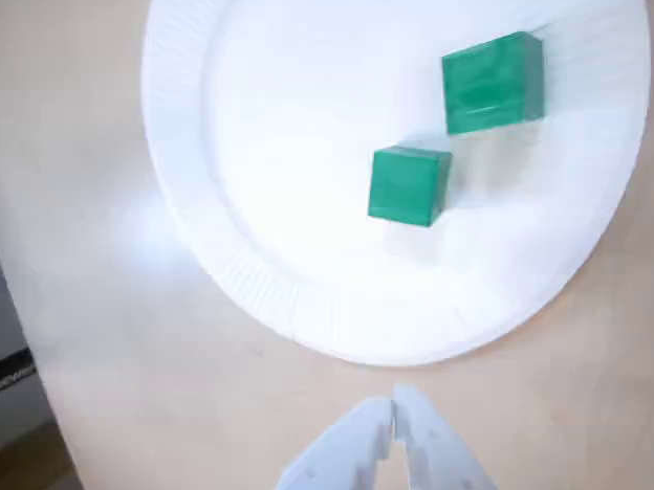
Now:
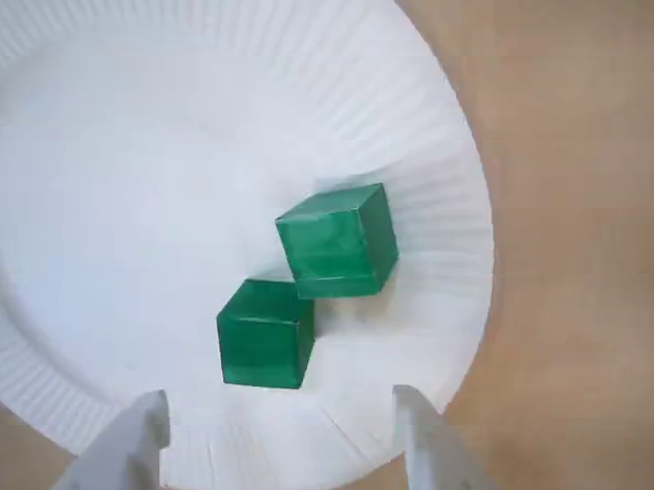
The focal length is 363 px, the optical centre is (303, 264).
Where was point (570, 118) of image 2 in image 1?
out of view
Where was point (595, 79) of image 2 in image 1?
out of view
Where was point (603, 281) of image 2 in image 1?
out of view
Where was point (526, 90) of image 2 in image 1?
out of view
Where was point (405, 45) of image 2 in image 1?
out of view
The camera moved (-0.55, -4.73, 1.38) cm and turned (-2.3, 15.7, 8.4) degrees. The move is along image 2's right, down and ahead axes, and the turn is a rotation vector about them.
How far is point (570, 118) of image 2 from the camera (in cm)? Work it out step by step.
Same point in image 1: out of view, so can't triangulate
Estimated depth ≈ 9.3 cm
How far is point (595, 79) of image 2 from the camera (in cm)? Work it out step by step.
Same point in image 1: out of view, so can't triangulate
Estimated depth ≈ 8.9 cm
